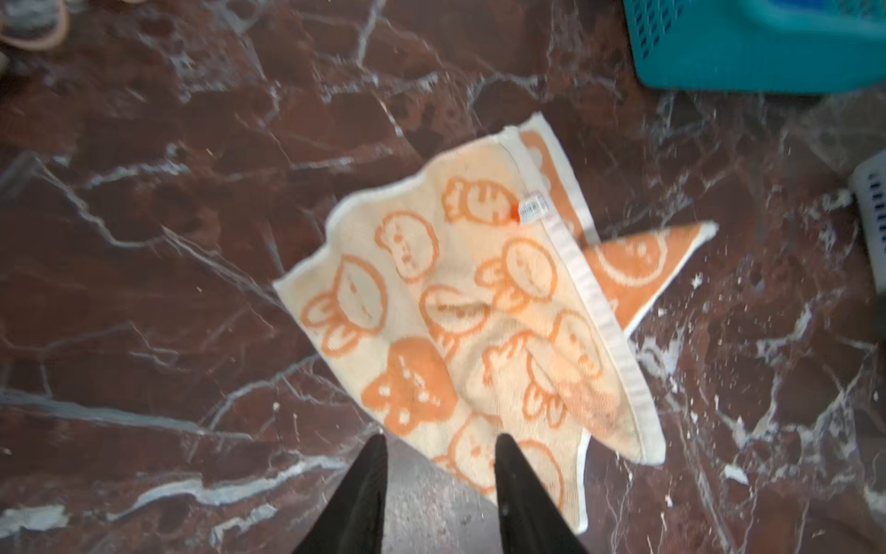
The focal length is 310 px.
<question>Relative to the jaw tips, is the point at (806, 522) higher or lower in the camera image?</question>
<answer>In the camera image, the point at (806, 522) appears lower than the jaw tips.</answer>
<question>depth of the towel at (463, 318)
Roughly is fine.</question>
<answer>From where the picture was taken, the towel at (463, 318) is about 8 inches away.</answer>
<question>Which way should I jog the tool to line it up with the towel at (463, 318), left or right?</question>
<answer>To bring the tool in line with the towel at (463, 318), nudge it right.</answer>
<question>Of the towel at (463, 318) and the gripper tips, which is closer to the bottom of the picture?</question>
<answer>The gripper tips are nearer the bottom of the picture than the towel at (463, 318).</answer>
